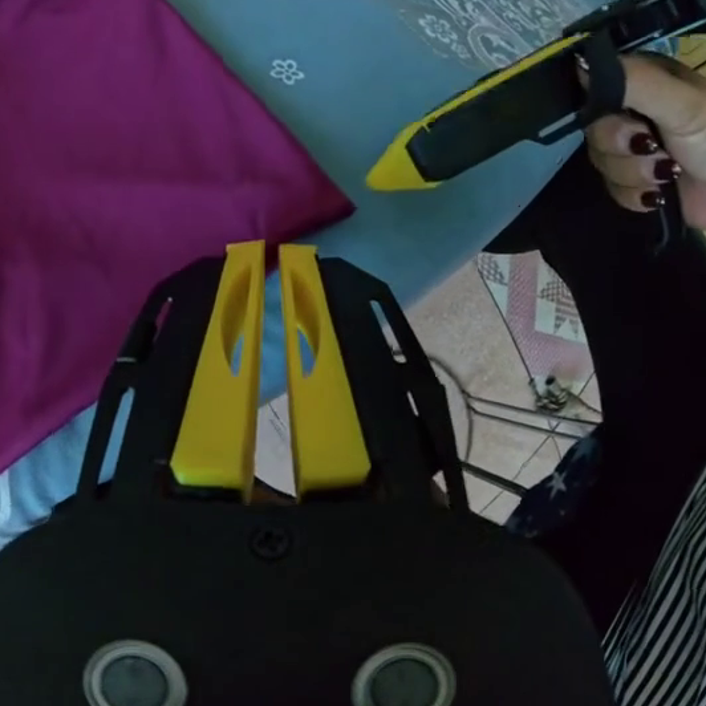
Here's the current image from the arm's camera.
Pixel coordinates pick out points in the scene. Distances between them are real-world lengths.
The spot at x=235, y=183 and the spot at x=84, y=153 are 0.13 m apart.
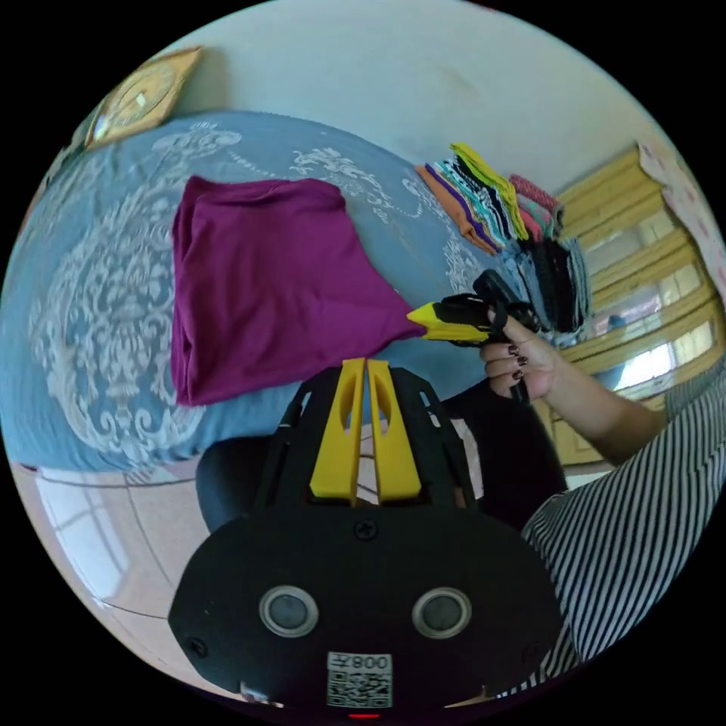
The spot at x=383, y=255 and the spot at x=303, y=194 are 0.24 m apart.
